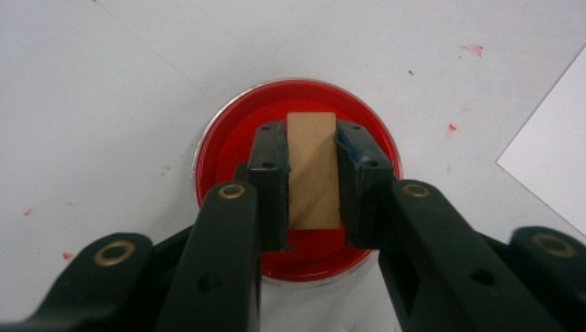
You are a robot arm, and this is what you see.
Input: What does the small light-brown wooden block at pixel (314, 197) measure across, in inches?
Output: 0.5 in
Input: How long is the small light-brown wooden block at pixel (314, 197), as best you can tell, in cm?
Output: 3.1 cm
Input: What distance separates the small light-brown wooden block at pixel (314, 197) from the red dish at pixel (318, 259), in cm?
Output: 3.8 cm
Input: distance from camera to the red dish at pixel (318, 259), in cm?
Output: 10.7 cm
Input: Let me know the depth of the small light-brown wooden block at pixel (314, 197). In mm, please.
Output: 79 mm
